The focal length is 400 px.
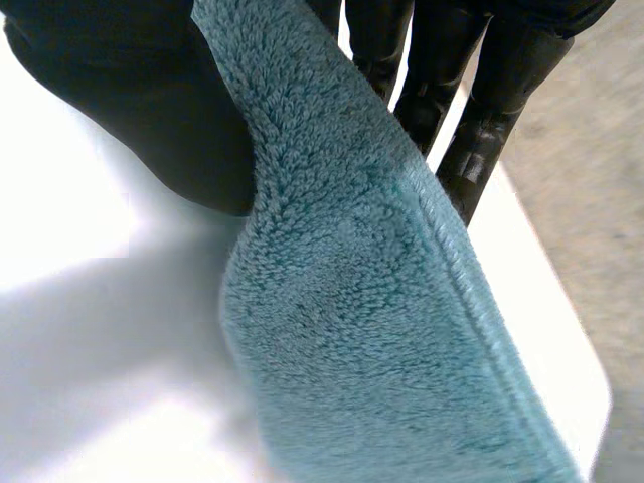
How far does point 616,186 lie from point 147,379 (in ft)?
2.144

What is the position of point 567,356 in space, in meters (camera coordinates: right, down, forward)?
(0.372, 0.178, 0.588)

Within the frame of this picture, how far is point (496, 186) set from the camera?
63.8 centimetres

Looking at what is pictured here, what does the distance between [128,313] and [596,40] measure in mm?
672

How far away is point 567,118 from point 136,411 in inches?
26.25

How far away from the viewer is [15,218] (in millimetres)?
215

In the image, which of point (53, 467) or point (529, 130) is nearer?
point (53, 467)

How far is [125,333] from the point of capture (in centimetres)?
22.8

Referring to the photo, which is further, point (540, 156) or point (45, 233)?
point (540, 156)

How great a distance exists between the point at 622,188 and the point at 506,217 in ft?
0.519

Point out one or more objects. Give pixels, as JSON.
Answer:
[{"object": "towel", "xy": [373, 333]}]

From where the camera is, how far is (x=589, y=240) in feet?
2.008

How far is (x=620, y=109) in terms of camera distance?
0.548 metres

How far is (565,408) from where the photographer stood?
0.525m

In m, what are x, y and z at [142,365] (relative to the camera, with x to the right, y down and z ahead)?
(-0.102, 0.074, 0.228)

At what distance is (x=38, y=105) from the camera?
231 mm

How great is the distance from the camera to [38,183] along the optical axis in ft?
0.734
